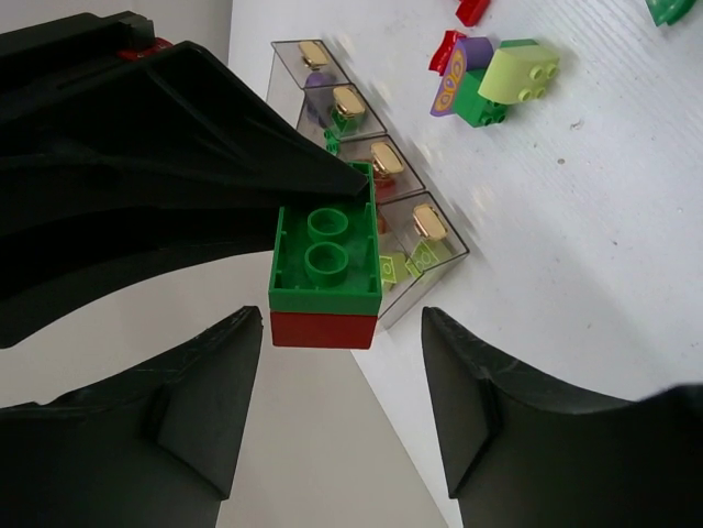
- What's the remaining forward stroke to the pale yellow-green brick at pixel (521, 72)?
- Something like 20.0 cm.
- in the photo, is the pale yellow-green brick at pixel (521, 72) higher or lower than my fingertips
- The pale yellow-green brick at pixel (521, 72) is higher in the photo.
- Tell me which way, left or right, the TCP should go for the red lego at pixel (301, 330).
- For the red lego at pixel (301, 330), it's left.
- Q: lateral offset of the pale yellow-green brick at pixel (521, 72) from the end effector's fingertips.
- About 11.8 cm to the right, I think.
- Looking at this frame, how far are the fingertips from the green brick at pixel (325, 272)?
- About 3.3 cm straight-line.
